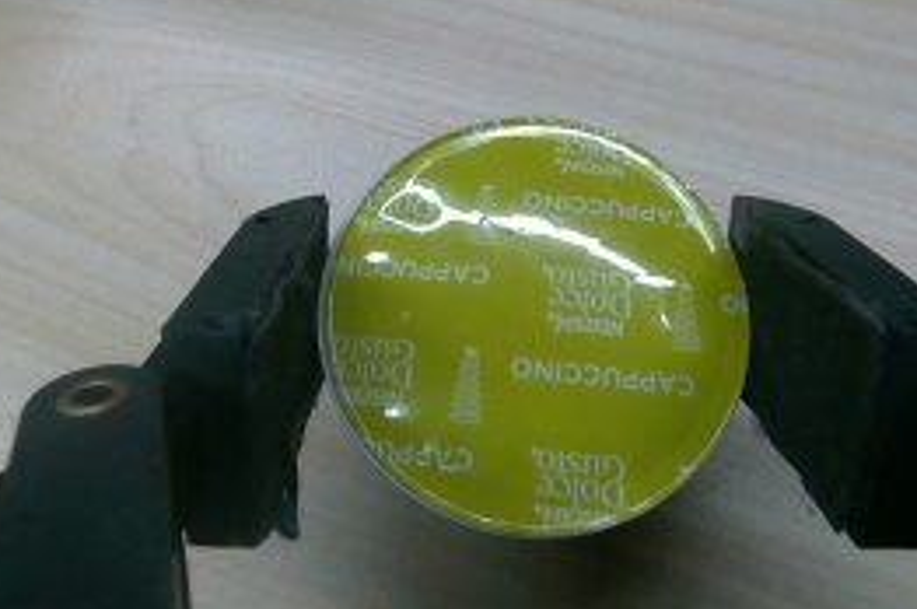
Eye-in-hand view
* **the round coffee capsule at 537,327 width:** 4 centimetres
